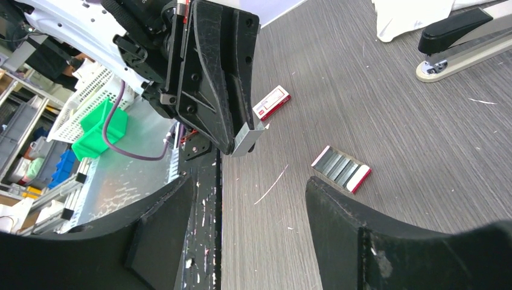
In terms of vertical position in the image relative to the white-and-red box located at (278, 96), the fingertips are further down.
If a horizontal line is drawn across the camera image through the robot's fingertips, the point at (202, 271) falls below it.
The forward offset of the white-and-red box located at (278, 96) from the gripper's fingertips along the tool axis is 12in.
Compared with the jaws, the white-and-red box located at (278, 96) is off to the right.
